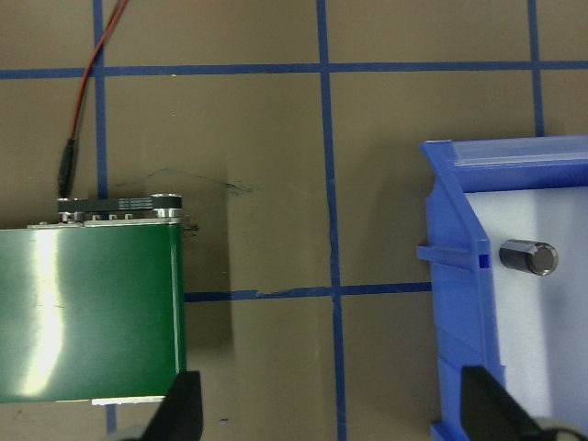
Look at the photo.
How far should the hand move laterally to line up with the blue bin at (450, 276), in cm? 13.1cm to the right
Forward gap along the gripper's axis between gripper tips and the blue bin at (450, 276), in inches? 9.3in
